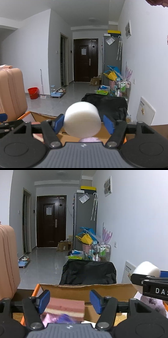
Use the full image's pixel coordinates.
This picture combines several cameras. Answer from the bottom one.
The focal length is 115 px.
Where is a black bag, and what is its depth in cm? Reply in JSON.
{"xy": [89, 271], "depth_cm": 105.6}
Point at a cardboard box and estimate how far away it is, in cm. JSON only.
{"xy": [86, 290], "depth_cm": 31.7}
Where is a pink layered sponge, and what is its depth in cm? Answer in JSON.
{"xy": [66, 307], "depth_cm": 24.5}
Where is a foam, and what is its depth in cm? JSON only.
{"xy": [146, 268], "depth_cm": 16.5}
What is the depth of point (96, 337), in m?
0.049
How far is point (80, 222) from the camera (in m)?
2.634
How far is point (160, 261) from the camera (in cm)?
70.7
